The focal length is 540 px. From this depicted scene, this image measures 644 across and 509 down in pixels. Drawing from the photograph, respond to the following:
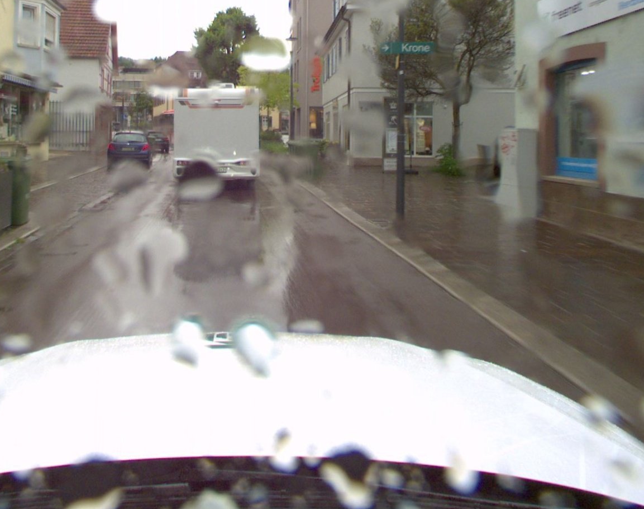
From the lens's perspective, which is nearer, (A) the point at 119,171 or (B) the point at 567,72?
(B) the point at 567,72

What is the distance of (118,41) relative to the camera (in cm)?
3640

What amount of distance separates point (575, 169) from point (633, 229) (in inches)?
66.0

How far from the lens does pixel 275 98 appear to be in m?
29.4

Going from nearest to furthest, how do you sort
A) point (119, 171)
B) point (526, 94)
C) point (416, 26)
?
point (526, 94), point (416, 26), point (119, 171)

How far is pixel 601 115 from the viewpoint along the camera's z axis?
8.01 meters

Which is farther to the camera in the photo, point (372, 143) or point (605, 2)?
point (372, 143)

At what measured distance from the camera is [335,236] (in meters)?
7.92

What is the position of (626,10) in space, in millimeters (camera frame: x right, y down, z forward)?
(3805, -3075, 7213)

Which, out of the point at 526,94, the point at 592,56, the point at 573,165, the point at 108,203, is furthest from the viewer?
the point at 108,203

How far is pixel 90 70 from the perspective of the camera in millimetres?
29974

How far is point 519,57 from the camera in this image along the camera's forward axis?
10.1m

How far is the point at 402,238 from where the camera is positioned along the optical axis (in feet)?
25.1

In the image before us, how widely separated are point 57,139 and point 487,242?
2958 cm

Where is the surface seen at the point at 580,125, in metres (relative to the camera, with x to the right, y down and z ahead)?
(4.39, -2.28, 10.19)

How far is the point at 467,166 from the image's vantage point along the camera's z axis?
1941 centimetres

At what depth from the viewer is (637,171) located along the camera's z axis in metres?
7.47

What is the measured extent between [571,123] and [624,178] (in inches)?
105

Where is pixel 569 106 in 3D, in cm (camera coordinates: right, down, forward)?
(424, -261, 1013)

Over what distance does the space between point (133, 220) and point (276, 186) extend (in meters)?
5.97

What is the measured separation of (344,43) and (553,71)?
15.4 m

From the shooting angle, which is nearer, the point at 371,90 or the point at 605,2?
the point at 605,2

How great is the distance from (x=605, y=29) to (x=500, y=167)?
3121mm
